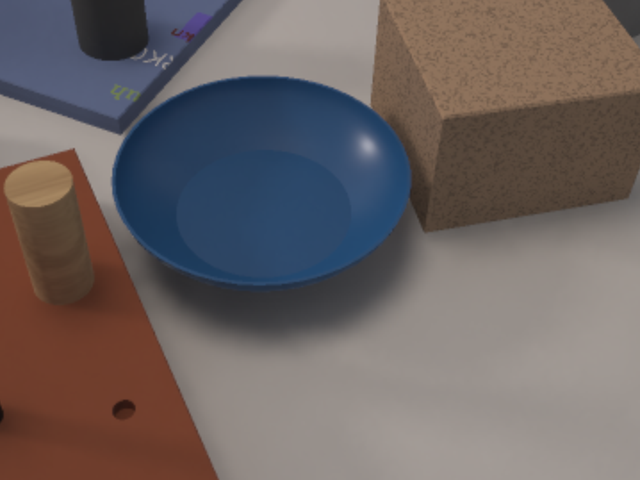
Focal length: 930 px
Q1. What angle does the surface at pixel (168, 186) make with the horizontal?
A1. 37°.

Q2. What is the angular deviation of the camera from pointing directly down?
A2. 41°.

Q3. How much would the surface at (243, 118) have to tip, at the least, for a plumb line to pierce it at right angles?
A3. 43°.

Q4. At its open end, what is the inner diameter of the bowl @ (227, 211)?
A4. 9 cm.

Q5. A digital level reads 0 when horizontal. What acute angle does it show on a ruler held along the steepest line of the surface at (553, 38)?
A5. 0°.

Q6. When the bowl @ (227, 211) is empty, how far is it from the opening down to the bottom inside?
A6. 2 cm.

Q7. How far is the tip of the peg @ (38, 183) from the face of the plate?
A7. 4 cm.

